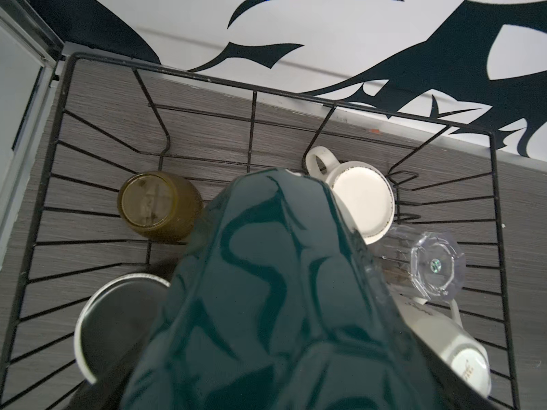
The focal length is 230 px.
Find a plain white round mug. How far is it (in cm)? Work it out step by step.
Pixel: (357, 184)
Edges: (322, 146), (389, 226)
Apparent span = sqrt((389 - 322)^2 + (226 - 146)^2) = 104 px
Physical span: about 10.7 cm
Distance = focal length * physical span / apparent span = 230 * 10.7 / 104 = 23.7 cm
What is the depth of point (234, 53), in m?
0.314
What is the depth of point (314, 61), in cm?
31.1
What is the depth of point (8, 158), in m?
0.319
